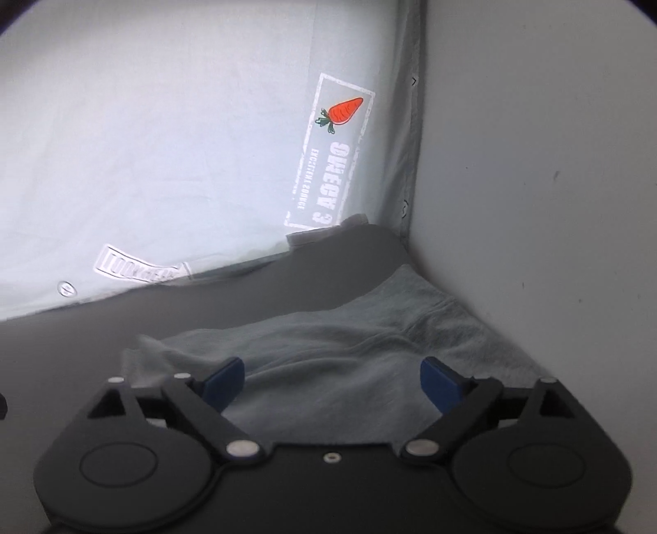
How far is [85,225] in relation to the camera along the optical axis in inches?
10.84

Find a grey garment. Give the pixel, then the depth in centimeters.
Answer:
(340, 349), 26.4 centimeters

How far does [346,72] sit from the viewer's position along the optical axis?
0.316 m

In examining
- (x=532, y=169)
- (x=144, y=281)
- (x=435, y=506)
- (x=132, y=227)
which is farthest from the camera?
(x=144, y=281)

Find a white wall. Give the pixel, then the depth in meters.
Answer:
(534, 185), 0.216 meters

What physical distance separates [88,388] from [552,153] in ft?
1.608

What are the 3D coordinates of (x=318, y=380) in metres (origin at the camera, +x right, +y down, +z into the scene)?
(-0.014, 0.073, 0.226)

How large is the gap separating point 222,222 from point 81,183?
19.4cm

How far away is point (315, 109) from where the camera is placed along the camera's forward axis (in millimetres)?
333

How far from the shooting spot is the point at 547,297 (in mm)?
224

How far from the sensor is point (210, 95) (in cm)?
26.7

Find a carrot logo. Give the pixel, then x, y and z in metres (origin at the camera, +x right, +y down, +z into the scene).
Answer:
[343, 110], at (0.009, -0.225, 0.350)

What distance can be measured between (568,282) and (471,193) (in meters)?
0.144

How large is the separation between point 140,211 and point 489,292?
1.335ft

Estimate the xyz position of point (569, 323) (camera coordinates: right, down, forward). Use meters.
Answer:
(0.197, 0.032, 0.202)

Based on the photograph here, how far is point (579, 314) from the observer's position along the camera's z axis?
192 millimetres

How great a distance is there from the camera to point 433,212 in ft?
1.210

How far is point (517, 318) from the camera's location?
0.263 meters

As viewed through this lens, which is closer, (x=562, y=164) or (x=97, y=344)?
(x=562, y=164)

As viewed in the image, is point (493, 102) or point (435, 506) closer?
point (435, 506)
